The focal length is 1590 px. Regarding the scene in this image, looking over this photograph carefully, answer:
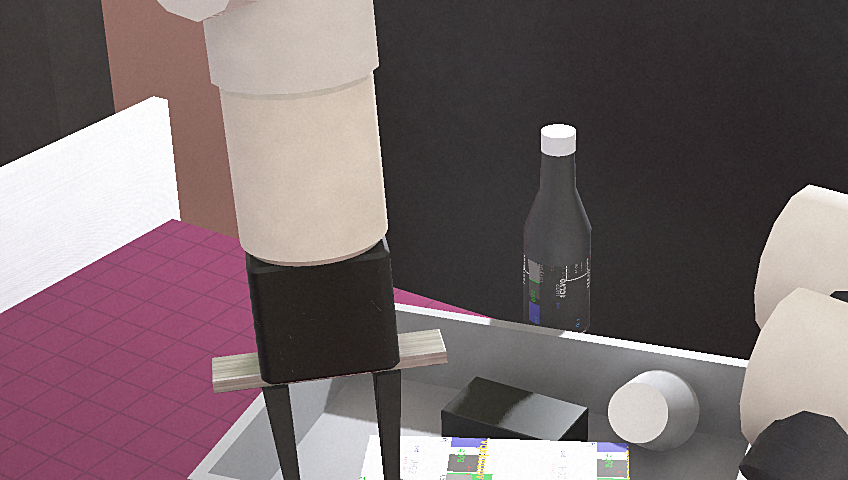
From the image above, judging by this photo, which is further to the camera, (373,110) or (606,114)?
(606,114)

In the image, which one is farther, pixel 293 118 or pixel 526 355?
pixel 526 355

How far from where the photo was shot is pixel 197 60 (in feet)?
14.363

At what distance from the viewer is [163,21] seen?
4.679 m

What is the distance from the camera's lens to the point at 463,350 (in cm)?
141.2

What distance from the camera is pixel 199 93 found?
4.157 meters

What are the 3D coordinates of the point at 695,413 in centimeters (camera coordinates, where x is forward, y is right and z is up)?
(131.8, 22.5, -14.3)

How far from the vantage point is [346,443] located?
136.1 cm

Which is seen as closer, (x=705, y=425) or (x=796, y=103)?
(x=705, y=425)

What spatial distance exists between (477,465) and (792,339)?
1.380 ft

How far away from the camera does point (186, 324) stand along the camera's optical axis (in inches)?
61.34

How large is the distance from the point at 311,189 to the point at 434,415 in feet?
2.759

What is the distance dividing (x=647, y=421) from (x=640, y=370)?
116mm

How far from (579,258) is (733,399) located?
182 mm

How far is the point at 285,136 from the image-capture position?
567 millimetres

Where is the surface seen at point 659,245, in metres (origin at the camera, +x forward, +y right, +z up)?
(1.710, 0.253, -0.006)

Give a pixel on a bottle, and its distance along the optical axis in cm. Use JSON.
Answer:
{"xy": [557, 241], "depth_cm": 138.8}

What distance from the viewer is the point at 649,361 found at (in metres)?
1.348
